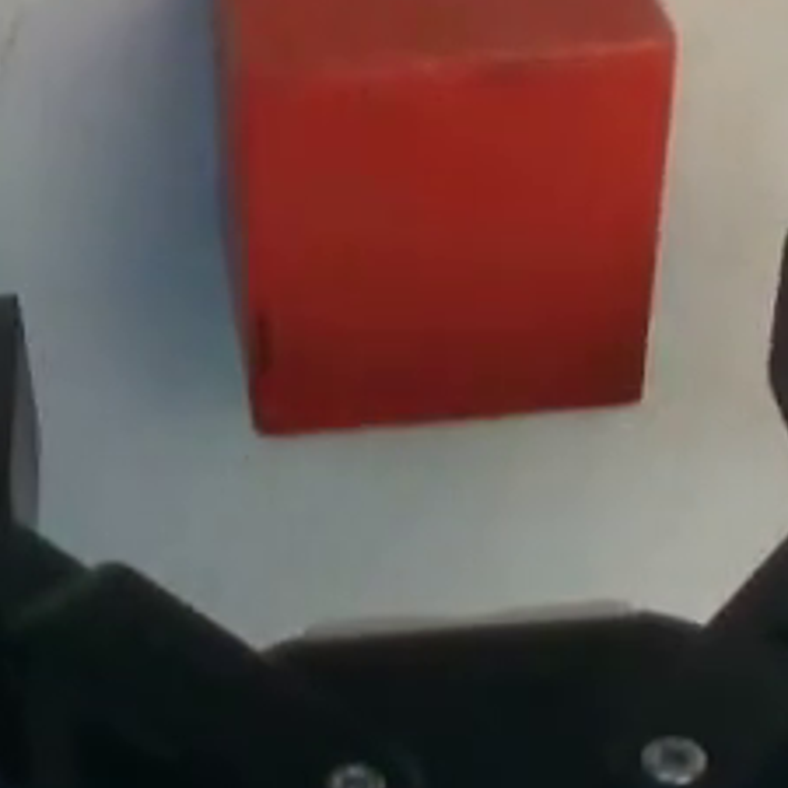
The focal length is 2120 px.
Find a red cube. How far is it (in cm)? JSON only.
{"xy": [443, 50], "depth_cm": 23.7}
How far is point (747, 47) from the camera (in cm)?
29.0
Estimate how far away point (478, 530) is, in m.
0.341
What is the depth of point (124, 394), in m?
0.320
